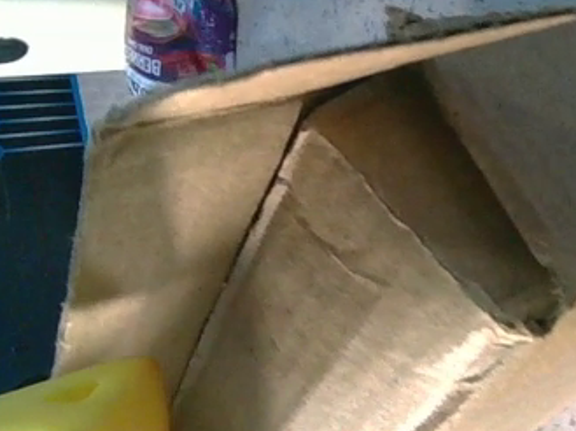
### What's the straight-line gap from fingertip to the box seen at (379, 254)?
23 mm

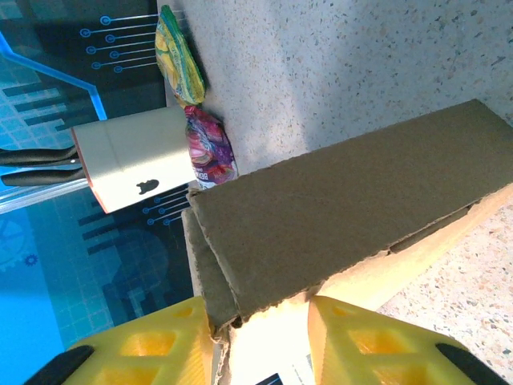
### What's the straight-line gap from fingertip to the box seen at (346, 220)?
37 mm

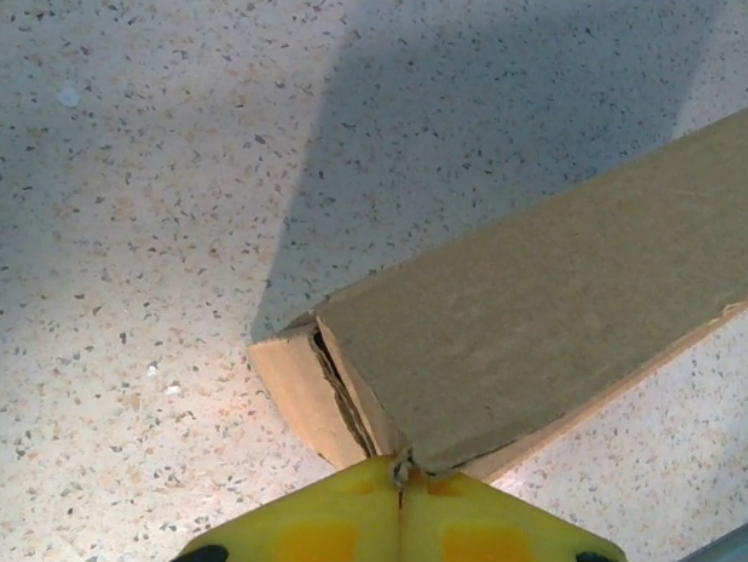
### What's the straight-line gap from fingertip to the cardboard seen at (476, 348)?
28 mm

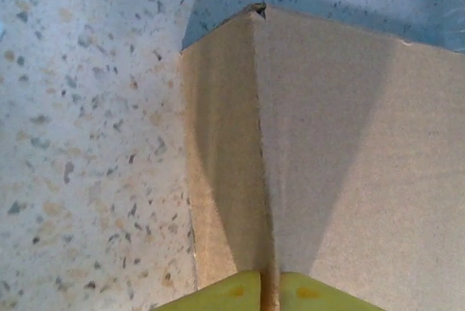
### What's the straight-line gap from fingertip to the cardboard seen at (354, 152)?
54 mm

